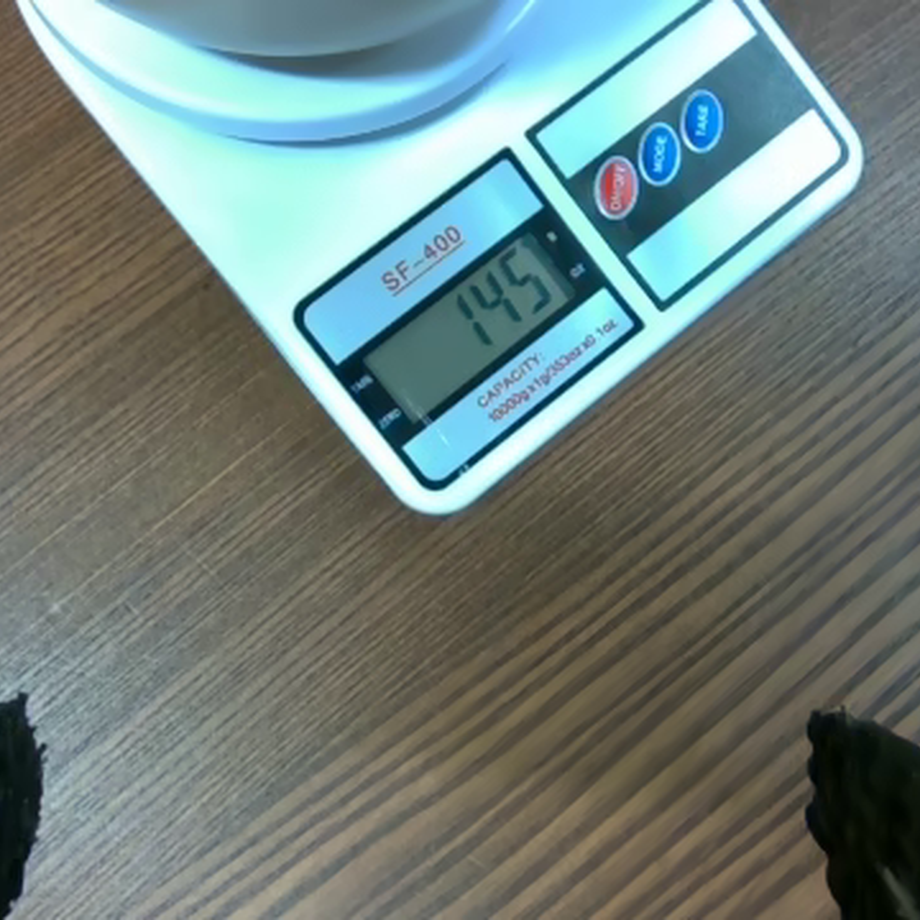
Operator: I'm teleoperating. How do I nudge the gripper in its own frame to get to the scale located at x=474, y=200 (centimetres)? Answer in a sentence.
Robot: The TCP reaches the scale after a tool-frame translation of 0.7 centimetres to the right, 4.1 centimetres up and 13.7 centimetres forward.
